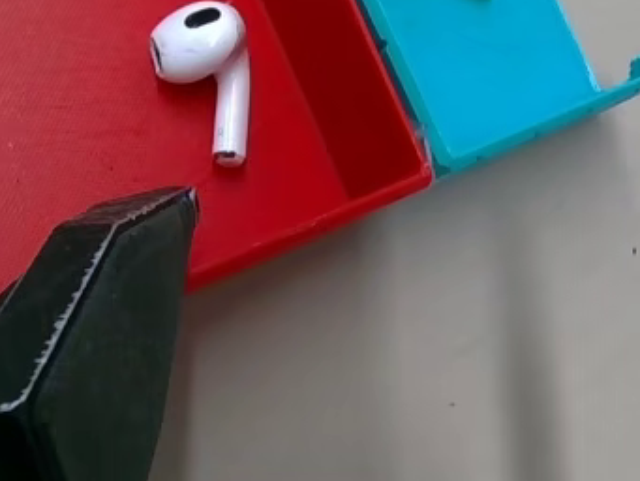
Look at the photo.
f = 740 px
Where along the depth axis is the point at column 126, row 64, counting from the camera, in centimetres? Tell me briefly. The point at column 126, row 64 lies at roughly 13.5 centimetres from the camera.
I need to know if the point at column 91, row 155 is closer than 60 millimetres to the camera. no
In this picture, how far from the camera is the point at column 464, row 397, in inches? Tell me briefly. From the lens, the point at column 464, row 397 is about 5.8 inches away.
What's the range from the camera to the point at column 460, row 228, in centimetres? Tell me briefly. In camera coordinates, the point at column 460, row 228 has a depth of 15.5 centimetres.
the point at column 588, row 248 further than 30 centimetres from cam no
